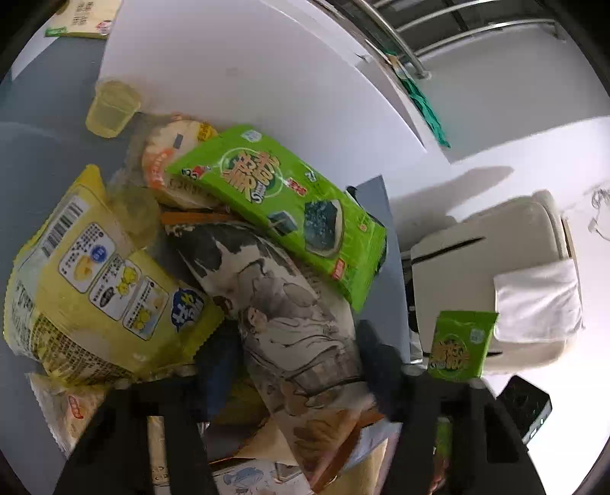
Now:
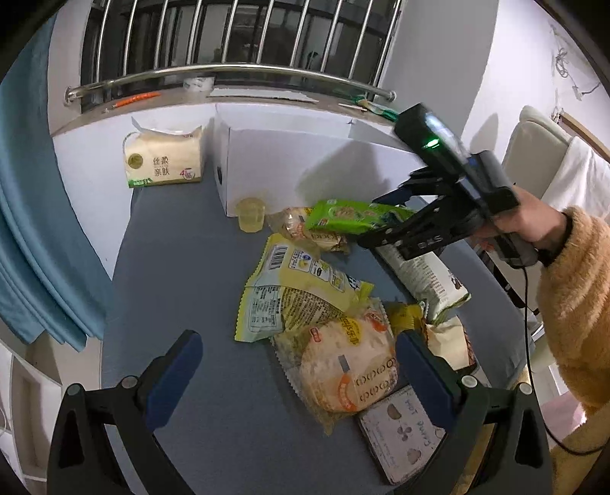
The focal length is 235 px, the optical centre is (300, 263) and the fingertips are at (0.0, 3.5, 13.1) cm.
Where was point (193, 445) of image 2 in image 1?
out of view
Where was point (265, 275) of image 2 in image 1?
[34, 258]
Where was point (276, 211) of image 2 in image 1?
[162, 112]
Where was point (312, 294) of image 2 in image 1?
[78, 345]
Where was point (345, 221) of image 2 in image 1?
[231, 190]
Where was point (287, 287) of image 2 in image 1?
[42, 315]
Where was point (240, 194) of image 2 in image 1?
[121, 71]
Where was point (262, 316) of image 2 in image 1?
[16, 338]
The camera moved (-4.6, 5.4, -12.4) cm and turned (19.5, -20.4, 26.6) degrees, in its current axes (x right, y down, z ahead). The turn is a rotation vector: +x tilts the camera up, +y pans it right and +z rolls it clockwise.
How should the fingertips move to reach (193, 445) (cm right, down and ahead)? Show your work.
In image 1: out of view, so can't triangulate
Estimated depth ≈ 11.2 cm
Right of the camera ≈ -7.4 cm
Down from the camera ≈ 12.6 cm
From the fingertips = (right, down, depth) − fingertips = (-7.4, 12.6, 11.2) − (0.0, 3.5, 13.1) = (-7.4, 9.1, -1.9) cm
Between the fingers? no
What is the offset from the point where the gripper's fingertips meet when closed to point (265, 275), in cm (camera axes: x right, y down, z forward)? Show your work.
In image 1: (34, 258)
Lens distortion: too large to triangulate
Estimated depth ≈ 19.1 cm
Right of the camera = (x − centre x) × depth ÷ focal length = (265 − 300) × 19.1 ÷ 235 = -2.8 cm
Down from the camera = (y − centre y) × depth ÷ focal length = (275 − 263) × 19.1 ÷ 235 = 1.0 cm
From the fingertips = (right, down, depth) − fingertips = (-2.8, 1.0, 19.1) − (0.0, 3.5, 13.1) = (-2.8, -2.5, 6.0) cm
Between the fingers? no
